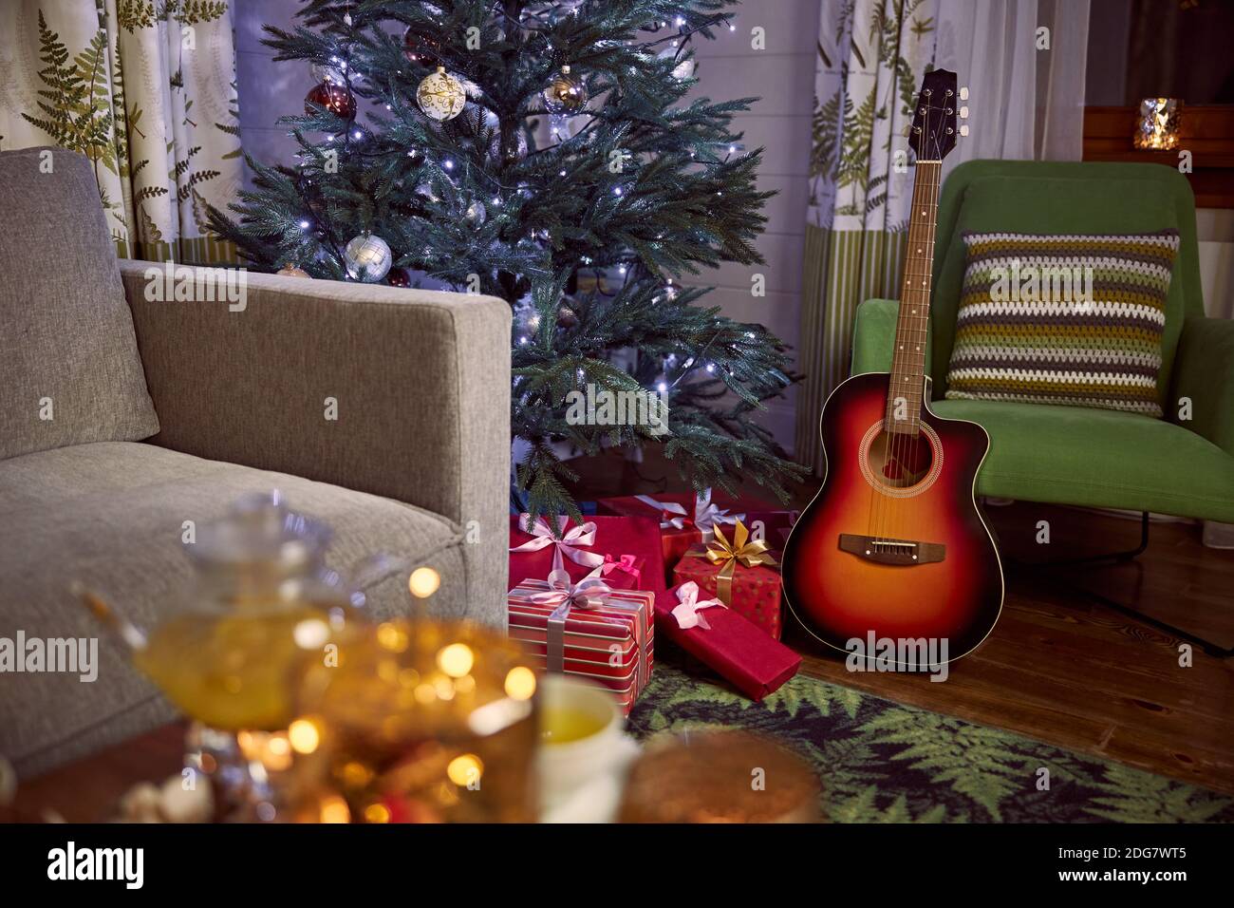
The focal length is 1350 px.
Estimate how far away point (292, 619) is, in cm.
115.8
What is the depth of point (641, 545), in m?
2.282
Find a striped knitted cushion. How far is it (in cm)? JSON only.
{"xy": [1062, 320], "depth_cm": 250.4}
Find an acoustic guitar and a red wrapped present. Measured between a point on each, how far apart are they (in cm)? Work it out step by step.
Acoustic guitar: pixel (901, 469), depth ≈ 217.3 cm
Red wrapped present: pixel (588, 551), depth ≈ 219.3 cm
Gap across the image ≈ 52.2 cm
Depth gap = 219.3 − 217.3 = 2.0 cm
Straight-line distance = √(gap across the image² + depth gap²) = √(52.2² + 2.0²) = 52.2 cm
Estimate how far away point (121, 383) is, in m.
1.953
